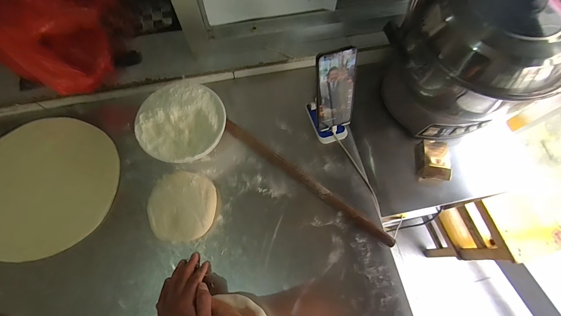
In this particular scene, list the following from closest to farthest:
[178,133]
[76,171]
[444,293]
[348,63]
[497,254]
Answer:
[348,63] < [178,133] < [76,171] < [497,254] < [444,293]

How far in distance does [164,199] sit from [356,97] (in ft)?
1.858

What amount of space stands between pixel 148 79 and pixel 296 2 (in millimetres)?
382

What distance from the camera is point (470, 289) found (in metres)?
1.358

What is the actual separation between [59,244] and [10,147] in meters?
0.250

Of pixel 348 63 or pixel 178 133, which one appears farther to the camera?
pixel 178 133

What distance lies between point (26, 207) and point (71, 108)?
0.775ft

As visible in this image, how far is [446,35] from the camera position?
491mm

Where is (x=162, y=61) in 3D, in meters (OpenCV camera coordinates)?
(-0.288, -0.236, 0.641)

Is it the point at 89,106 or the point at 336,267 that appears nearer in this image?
the point at 336,267

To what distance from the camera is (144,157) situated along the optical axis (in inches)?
22.98

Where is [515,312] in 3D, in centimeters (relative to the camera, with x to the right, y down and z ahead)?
(103.4, 68.0, 116.1)

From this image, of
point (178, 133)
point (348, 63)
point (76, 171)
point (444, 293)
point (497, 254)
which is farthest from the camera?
point (444, 293)

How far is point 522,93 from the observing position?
46.2cm

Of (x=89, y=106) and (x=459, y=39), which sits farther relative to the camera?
(x=89, y=106)

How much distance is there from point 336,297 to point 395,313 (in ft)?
0.365

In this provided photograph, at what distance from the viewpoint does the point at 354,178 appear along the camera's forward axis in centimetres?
57.1

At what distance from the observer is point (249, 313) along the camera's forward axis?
0.461 meters

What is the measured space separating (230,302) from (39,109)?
0.614 m

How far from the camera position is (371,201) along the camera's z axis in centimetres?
55.1

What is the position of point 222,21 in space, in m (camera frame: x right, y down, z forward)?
(-0.131, -0.306, 0.590)

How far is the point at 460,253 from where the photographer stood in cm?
103.2

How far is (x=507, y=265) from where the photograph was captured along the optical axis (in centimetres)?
110.1
